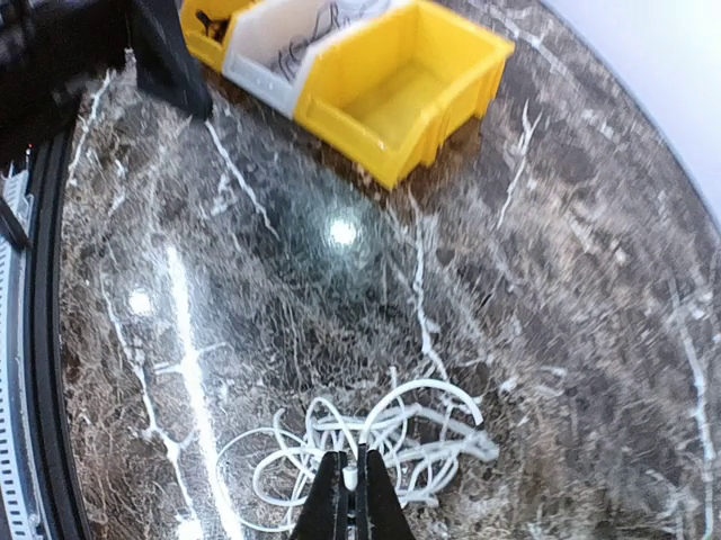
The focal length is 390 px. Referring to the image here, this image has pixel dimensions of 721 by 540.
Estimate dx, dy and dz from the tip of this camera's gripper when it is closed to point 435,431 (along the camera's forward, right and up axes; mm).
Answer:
(166, 62, -64)

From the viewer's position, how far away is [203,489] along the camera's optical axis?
0.250m

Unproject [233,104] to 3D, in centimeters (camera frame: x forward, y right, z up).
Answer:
(38.6, -12.8, 18.4)

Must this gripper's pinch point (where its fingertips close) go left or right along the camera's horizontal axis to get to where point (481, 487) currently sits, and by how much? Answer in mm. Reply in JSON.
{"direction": "right", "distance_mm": 96}

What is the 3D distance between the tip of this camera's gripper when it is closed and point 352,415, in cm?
18.2

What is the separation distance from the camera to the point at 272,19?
35.1 cm

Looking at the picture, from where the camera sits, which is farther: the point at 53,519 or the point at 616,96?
the point at 616,96

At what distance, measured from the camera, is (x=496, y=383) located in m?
0.268

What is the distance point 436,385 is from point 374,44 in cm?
30.8

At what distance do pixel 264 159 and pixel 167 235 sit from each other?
117 mm

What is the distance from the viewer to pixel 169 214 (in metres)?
0.339

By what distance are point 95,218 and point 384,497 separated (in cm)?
40.5

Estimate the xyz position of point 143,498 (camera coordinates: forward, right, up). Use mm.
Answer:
(247, -169, -187)

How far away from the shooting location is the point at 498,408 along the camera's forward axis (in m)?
0.261

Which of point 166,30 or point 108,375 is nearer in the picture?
point 166,30

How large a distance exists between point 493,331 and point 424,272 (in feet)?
0.237

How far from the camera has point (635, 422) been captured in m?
0.244

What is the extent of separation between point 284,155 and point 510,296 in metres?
0.239

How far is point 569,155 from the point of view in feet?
1.106

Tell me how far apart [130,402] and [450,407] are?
0.850 ft

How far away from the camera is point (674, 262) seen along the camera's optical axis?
11.38 inches

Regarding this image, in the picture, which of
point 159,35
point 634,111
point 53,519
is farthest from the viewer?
point 634,111

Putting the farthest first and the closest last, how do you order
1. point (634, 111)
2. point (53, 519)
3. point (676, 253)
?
point (634, 111), point (676, 253), point (53, 519)

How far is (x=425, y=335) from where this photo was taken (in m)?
0.285

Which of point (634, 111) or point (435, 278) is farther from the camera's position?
point (634, 111)

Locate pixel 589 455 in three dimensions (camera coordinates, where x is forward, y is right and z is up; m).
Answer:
(0.240, 0.189, -0.145)

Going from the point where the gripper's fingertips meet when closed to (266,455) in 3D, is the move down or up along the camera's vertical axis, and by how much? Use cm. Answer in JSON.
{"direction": "down", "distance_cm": 8.4}
